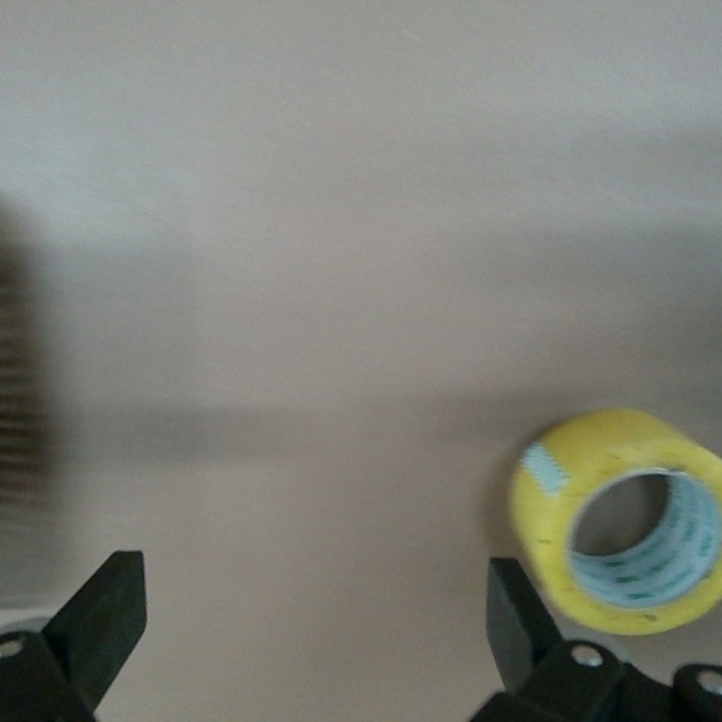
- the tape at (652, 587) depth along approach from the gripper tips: 145 millimeters
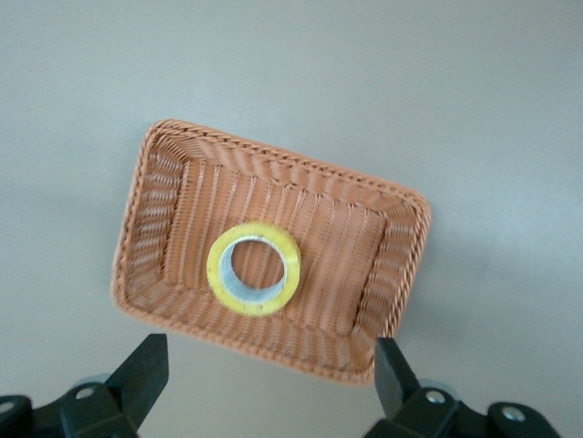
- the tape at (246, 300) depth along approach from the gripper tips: 261 millimeters
